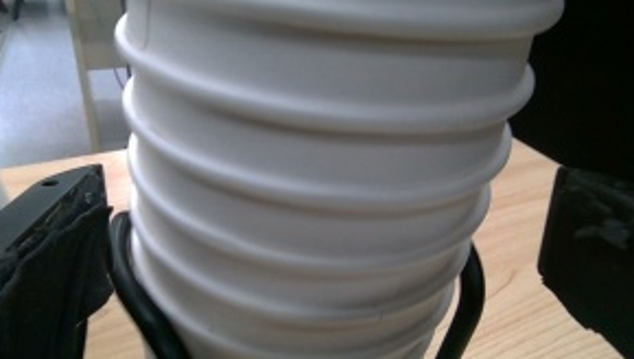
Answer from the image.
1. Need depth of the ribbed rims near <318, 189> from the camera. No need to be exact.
The camera is separated from the ribbed rims near <318, 189> by 78 millimeters.
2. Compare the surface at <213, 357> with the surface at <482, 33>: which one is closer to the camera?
For the surface at <213, 357> versus the surface at <482, 33>, closer to the camera is the surface at <482, 33>.
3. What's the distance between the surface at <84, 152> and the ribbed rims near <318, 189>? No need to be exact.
The 3D distance between the surface at <84, 152> and the ribbed rims near <318, 189> comes to 1734 millimeters.
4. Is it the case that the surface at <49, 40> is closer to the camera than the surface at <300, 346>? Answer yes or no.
No.
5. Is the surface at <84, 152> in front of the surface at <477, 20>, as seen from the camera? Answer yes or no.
No.
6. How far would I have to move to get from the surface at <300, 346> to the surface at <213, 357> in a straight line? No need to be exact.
The direct distance between the surface at <300, 346> and the surface at <213, 357> works out to 21 millimeters.
